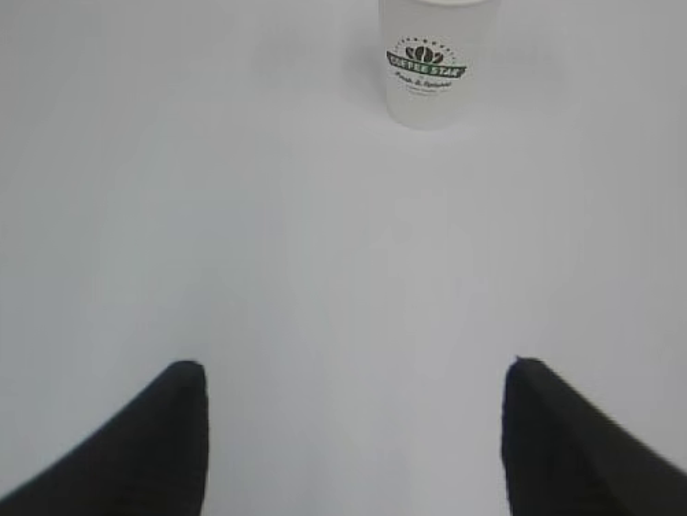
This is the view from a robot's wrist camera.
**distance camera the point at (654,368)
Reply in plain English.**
15.1 inches from the camera.

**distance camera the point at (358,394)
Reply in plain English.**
14.6 inches from the camera.

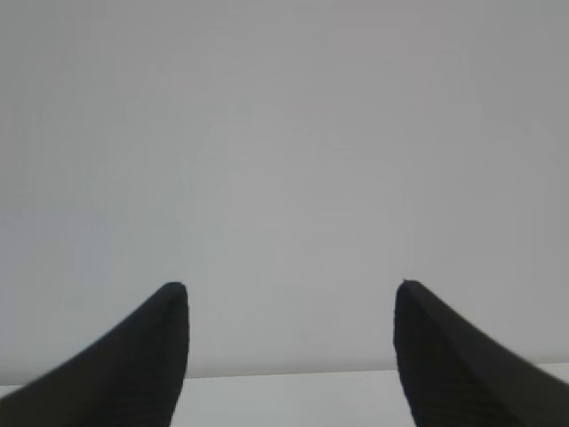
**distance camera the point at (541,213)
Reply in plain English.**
23.0 inches from the camera.

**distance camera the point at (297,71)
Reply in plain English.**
19.4 inches from the camera.

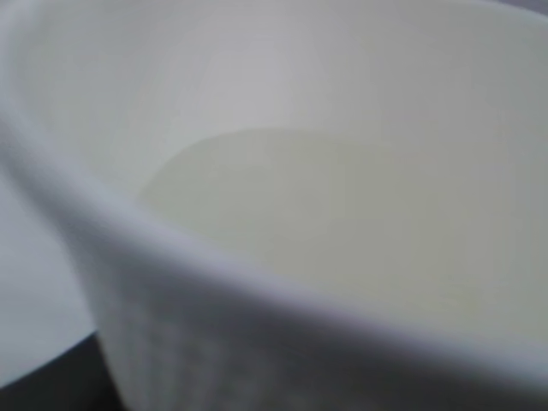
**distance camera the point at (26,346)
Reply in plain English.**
8.2 inches from the camera.

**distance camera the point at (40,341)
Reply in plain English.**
8.3 inches from the camera.

